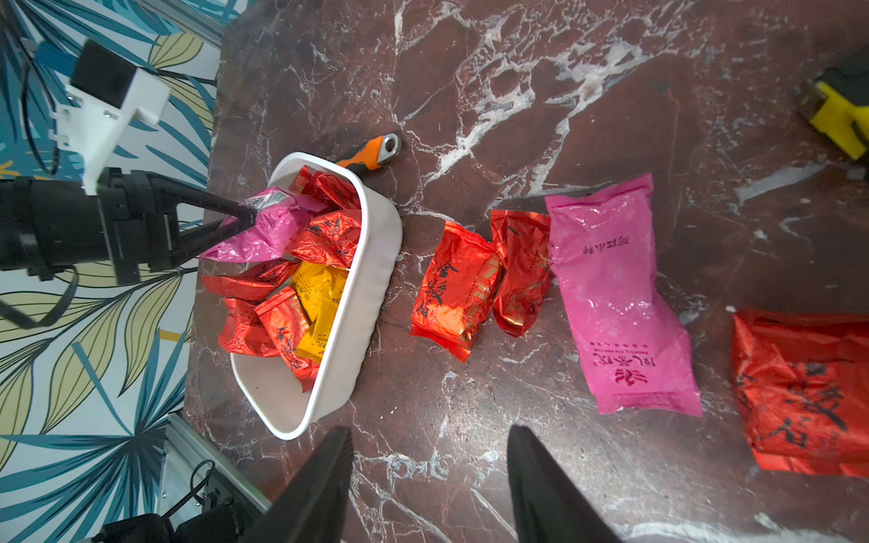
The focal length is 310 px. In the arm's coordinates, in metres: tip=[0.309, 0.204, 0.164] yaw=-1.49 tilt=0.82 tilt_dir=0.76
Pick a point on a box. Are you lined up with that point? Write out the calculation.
Box: at (340, 340)
Where the gripper would land, going straight down: (545, 370)
Gap right in the image ~ -0.157 m
Gap up in the image ~ 0.016 m
Image right, in the arm's axes = (cos(yaw), sin(yaw)) = (cos(-1.49), sin(-1.49)) = (0.081, -0.997)
Image up, in the arm's axes = (-sin(yaw), cos(yaw)) = (0.997, 0.081)
Move = gap right * image right + gap up * image up = -0.157 * (0.081, -0.997) + 0.016 * (0.997, 0.081) = (0.003, 0.158) m
Goal = tip + move = (0.309, 0.204) + (0.003, 0.158) = (0.312, 0.362) m
Distance to move = sqrt(0.003**2 + 0.158**2) = 0.158 m
Lined up (within 0.02 m)? 0.158 >= 0.02, so no
